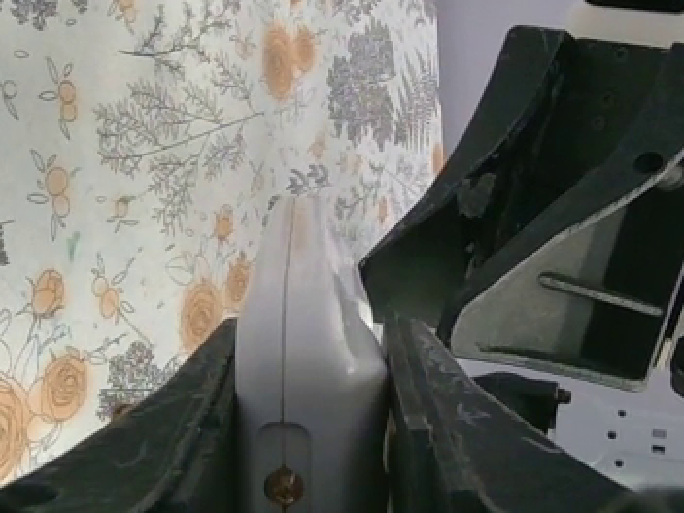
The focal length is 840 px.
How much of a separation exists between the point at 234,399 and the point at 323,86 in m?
0.485

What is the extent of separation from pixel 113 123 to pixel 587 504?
32.3cm

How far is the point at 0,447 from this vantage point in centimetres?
30.6

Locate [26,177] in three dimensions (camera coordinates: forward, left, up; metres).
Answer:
(0.313, 0.119, 0.030)

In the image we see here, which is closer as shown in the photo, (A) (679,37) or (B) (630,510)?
(B) (630,510)

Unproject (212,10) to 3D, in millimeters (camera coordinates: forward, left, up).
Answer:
(435, 68, 129)

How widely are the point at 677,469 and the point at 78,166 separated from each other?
1.358 ft

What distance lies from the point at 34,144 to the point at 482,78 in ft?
1.994

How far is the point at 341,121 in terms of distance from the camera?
60.4 centimetres

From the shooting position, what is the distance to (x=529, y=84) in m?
0.264

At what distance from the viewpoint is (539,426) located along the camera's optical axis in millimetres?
564

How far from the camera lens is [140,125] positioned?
0.380 m

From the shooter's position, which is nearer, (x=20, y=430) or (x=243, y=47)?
(x=20, y=430)

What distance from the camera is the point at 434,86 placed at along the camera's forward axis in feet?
2.711

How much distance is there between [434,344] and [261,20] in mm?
393

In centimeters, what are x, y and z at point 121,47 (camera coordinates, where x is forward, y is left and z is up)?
(36.4, 9.7, 9.2)

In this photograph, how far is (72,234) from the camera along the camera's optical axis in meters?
0.339

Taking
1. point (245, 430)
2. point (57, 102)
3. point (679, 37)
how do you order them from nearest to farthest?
point (245, 430)
point (679, 37)
point (57, 102)

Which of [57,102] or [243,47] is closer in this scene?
[57,102]

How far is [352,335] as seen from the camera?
111 millimetres

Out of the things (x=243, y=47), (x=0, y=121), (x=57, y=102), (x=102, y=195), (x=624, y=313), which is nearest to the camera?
(x=624, y=313)

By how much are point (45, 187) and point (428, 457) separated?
271 mm

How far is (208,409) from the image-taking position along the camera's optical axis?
0.329ft
